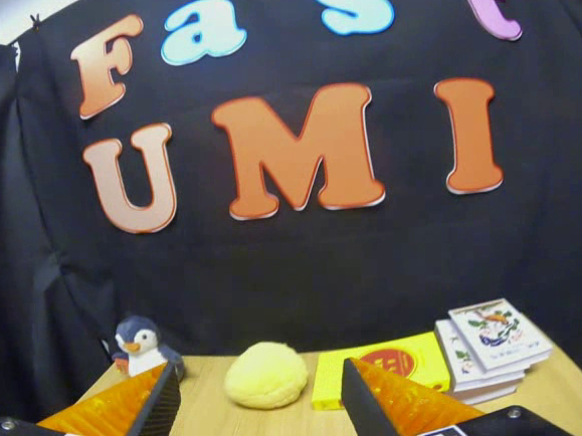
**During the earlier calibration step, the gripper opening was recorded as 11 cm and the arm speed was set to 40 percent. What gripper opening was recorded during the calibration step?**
The recorded gripper opening was 11 cm.

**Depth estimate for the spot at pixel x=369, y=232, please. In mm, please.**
762 millimetres

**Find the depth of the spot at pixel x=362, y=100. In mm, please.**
705 millimetres

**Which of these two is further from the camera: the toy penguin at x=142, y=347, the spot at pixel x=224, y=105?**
the spot at pixel x=224, y=105

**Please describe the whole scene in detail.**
A plush penguin, a soft round yellow object, a yellow box-like item with a red emblem and a stack of white items with illustrated covers are arranged on a light wooden surface. Behind them hangs a black cloth bearing large colorful letters, including "UMI" in shades of orange. The orange pads of a gripper are visible at the lower edge of the view.

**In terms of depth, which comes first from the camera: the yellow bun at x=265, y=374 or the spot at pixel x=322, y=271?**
the yellow bun at x=265, y=374

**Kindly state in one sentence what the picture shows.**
The picture shows a gripper's view of a plush penguin and several other items on a wooden surface in front of a black cloth decorated with large letters.

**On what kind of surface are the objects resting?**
A light wooden tabletop.

